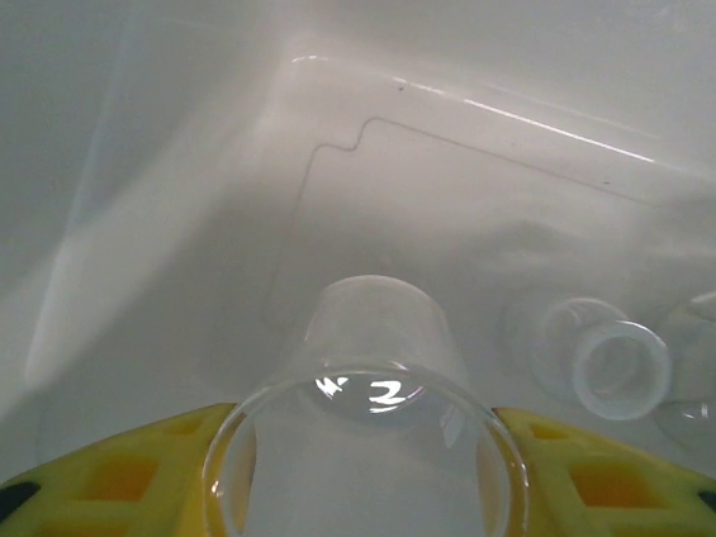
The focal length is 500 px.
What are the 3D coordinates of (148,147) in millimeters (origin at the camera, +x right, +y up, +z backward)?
(-108, 63, -252)

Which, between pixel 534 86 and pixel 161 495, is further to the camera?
pixel 534 86

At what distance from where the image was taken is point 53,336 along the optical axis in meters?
0.26

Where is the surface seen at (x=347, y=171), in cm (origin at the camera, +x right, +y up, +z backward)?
(-0.5, 4.9, -24.9)

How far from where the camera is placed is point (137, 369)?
0.26 meters

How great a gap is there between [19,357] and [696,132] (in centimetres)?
36.8

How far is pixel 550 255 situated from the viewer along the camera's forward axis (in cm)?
24.7

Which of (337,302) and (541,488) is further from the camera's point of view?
(337,302)

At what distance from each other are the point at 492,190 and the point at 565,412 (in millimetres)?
118

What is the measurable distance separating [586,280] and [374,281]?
10.6 centimetres

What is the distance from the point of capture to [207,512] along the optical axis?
0.07 meters

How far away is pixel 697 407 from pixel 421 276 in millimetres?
131

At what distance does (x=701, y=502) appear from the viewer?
0.198 feet

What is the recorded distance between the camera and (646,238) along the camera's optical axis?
245 millimetres

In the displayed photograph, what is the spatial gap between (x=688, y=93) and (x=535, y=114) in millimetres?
77

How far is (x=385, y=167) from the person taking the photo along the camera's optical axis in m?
0.25

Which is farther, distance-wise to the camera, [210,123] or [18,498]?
[210,123]

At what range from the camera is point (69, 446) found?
263 mm

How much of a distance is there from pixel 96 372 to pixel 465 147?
0.23m

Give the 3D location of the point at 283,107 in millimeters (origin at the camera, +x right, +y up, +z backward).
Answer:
(-38, 82, -248)

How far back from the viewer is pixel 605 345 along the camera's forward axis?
0.18 meters
